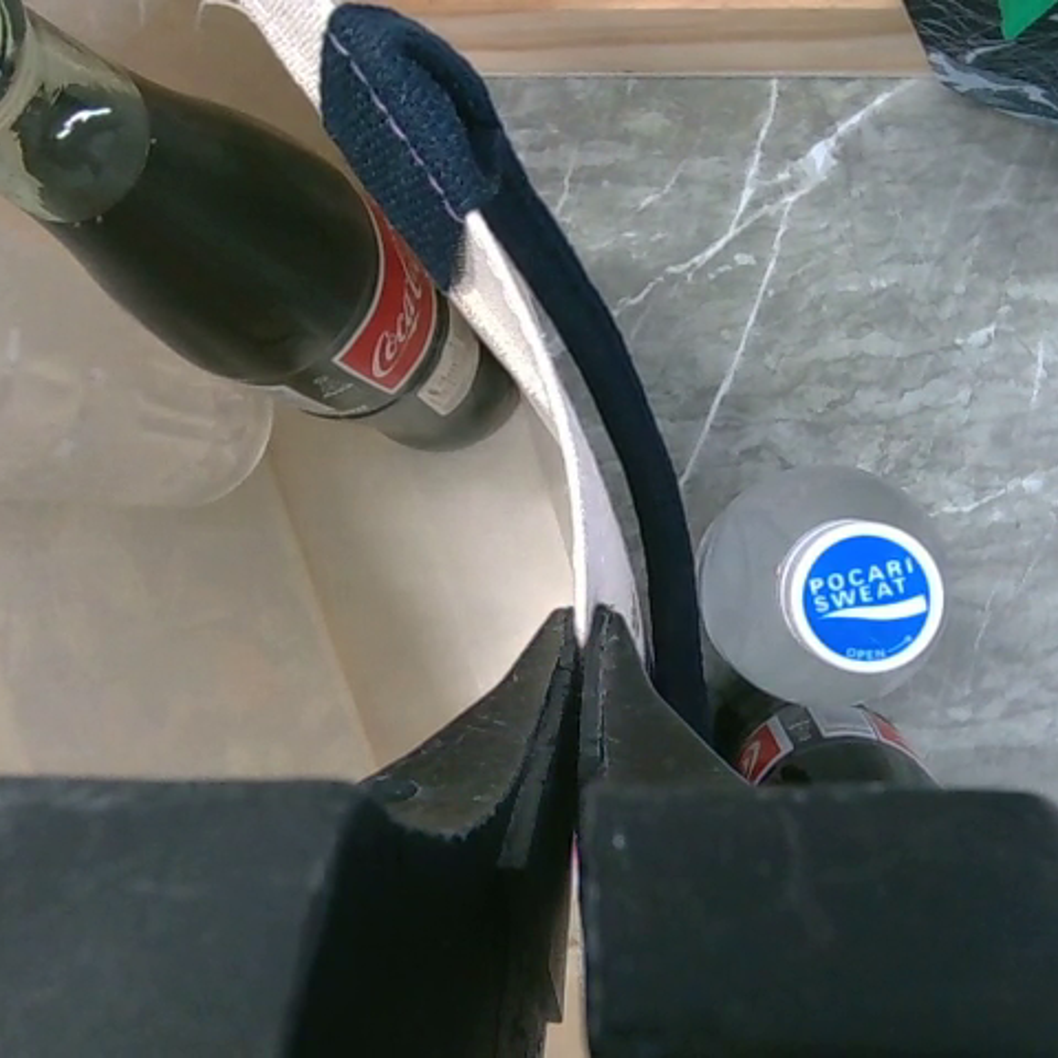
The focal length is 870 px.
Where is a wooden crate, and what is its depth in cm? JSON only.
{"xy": [627, 42], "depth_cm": 35.9}
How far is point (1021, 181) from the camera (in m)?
0.369
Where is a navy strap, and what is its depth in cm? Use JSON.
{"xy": [411, 115], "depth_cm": 12.7}
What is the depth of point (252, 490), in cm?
37.2
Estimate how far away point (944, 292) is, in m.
0.371
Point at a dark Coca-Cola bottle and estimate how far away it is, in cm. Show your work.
Position in the image: (230, 236)
Opposite edges: (139, 318), (252, 119)
Size in the image = sqrt((252 - 139)^2 + (318 - 119)^2) = 229 px
True size: about 4.9 cm
Distance = focal length * true size / size in the image = 870 * 4.9 / 229 = 18.6 cm
